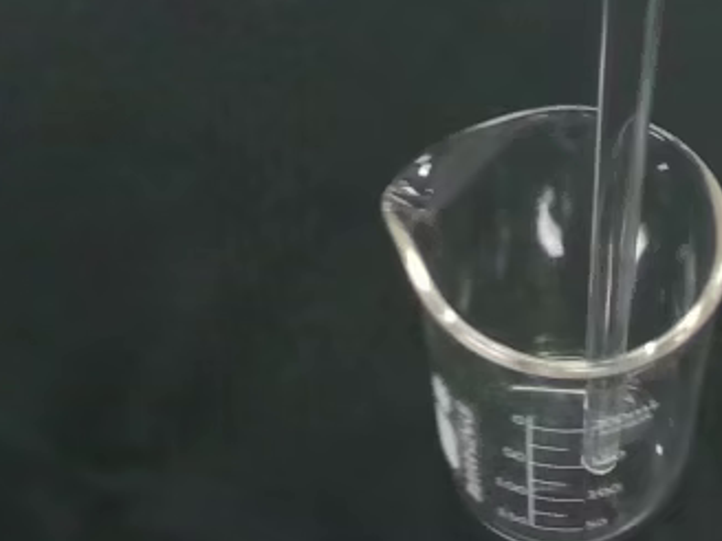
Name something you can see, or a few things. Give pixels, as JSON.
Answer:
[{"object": "beaker", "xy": [560, 361]}]

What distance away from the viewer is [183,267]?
0.402 metres

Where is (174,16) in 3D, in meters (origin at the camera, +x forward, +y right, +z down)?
(0.462, -0.061, -0.084)

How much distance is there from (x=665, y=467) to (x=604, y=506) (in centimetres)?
1.8

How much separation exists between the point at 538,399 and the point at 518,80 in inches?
7.22

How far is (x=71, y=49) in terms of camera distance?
0.458 metres

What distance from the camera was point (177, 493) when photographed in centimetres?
36.0

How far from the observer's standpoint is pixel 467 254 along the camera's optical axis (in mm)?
308

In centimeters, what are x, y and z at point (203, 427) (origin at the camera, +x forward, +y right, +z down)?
(37.0, -4.3, 4.3)

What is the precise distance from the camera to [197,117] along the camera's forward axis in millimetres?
436

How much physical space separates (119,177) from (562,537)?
0.601ft

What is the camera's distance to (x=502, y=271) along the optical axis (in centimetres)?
32.2

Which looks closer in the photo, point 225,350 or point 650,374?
point 650,374

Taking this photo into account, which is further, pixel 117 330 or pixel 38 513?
pixel 117 330

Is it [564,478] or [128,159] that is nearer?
[564,478]

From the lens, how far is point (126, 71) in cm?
45.0

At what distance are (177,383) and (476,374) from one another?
12.9 cm

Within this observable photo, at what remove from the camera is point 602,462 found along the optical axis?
0.962ft
